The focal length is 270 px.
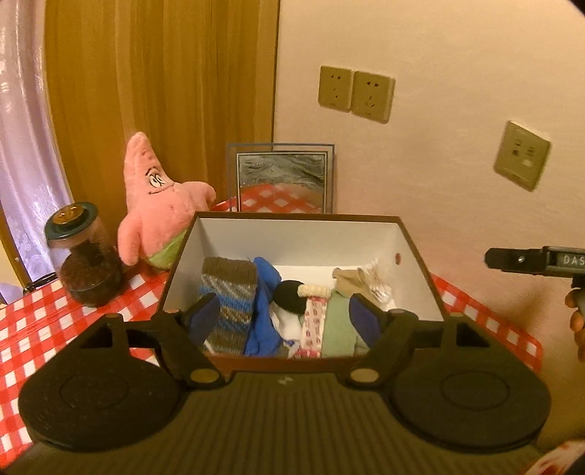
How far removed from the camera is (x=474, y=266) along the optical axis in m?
0.421

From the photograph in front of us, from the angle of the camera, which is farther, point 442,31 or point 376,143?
point 376,143

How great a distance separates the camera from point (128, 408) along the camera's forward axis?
4.3 cm

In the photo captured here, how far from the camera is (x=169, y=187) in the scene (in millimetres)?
436

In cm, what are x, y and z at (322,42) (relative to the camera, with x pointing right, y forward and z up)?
(7.8, 46.7, 39.5)

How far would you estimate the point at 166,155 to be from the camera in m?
0.498

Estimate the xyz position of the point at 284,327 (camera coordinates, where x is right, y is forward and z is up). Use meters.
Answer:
(-0.001, 0.373, -0.137)

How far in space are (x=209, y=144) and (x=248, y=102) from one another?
0.137 metres

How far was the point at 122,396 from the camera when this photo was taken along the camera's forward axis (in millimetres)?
46

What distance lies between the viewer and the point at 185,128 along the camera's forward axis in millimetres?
501

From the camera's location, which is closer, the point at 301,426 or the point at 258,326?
the point at 301,426

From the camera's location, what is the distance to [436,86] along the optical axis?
0.355 m

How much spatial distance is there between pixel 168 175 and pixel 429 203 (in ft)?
1.707

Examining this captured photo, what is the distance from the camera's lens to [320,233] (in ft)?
1.470

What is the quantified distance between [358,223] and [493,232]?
0.252 metres

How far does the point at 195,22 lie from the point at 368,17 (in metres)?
0.325

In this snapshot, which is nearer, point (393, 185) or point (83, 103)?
point (83, 103)

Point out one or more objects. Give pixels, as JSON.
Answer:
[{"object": "worktop", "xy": [33, 329]}]
